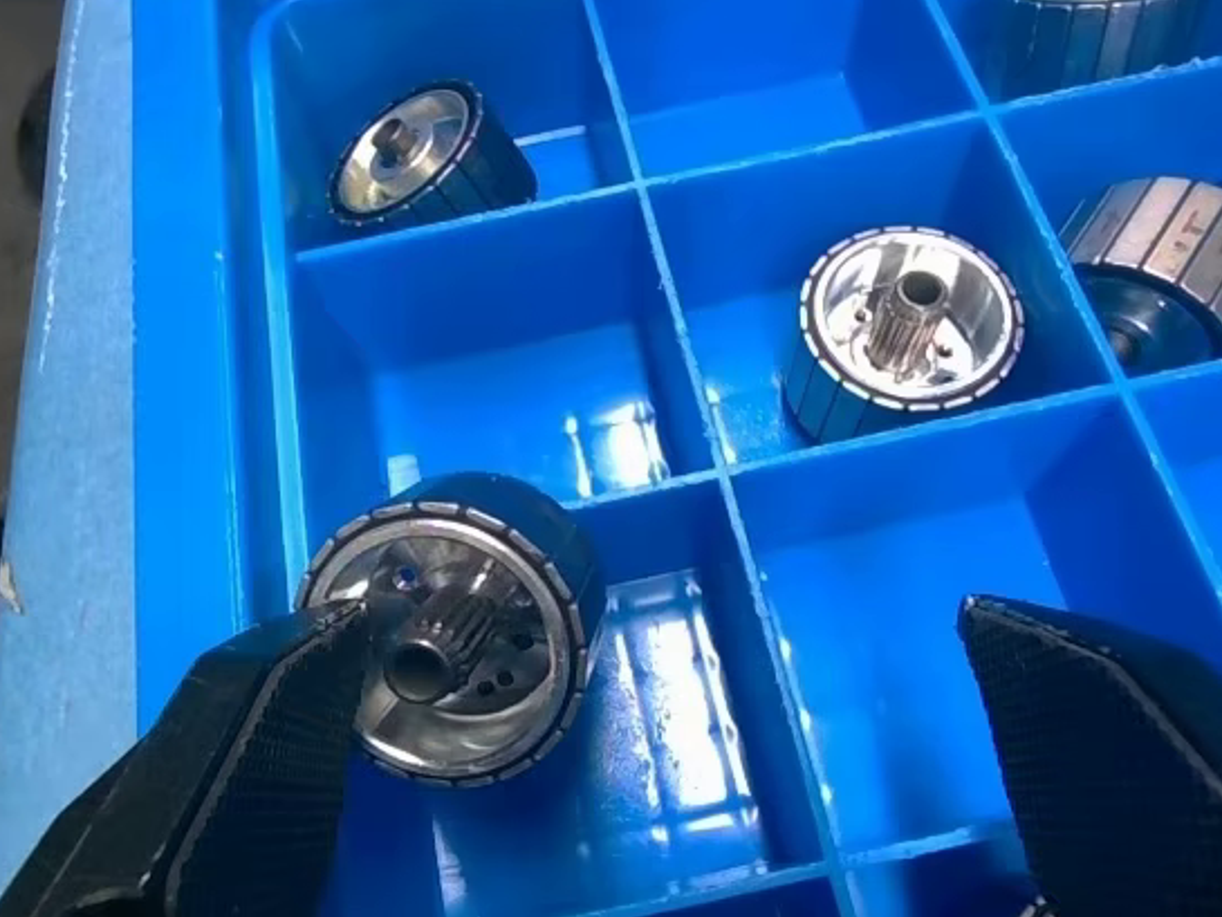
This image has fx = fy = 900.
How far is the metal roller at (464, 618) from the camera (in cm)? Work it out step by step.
Real size: about 3.8 cm
Edge pixels: (406, 491), (532, 763)
Size in the image = sqrt((532 - 406)^2 + (763 - 491)^2) = 300 px
Depth = focal length * real size / size in the image = 900 * 3.8 / 300 = 11.4 cm
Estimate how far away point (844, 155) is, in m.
0.137
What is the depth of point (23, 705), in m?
0.148
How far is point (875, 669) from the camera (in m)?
0.138
